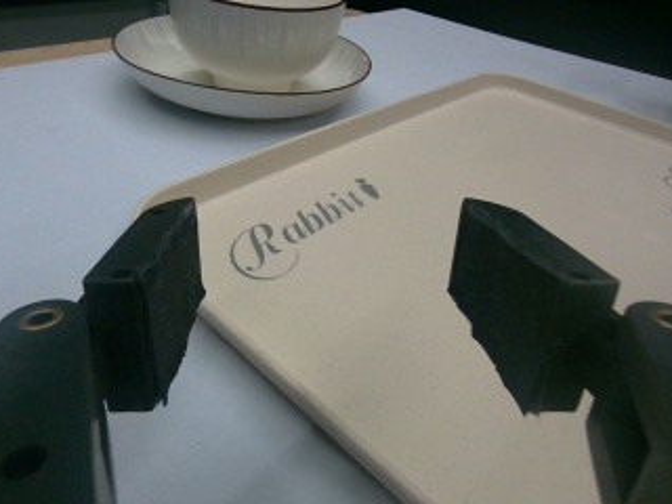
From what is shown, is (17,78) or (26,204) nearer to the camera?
(26,204)

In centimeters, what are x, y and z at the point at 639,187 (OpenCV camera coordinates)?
(19.1, -4.0, 30.4)

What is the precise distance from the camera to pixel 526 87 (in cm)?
41.6

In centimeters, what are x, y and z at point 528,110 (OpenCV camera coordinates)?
(15.9, -11.8, 39.4)

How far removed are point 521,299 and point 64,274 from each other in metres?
0.164

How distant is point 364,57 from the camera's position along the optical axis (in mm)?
344

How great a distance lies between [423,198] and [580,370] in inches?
7.14

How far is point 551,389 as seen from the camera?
0.081 meters

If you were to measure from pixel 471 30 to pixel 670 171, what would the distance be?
1.188 feet

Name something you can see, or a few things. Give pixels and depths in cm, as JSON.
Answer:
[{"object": "bowl", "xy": [257, 36], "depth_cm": 25.9}]

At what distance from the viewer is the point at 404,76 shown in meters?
0.425

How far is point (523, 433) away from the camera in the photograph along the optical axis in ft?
0.493

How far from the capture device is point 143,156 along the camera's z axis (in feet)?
0.816

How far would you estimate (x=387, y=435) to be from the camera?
14.1 centimetres

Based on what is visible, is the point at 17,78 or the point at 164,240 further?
the point at 17,78

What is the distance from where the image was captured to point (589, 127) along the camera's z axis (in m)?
0.383

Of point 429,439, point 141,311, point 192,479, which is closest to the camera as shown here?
point 141,311
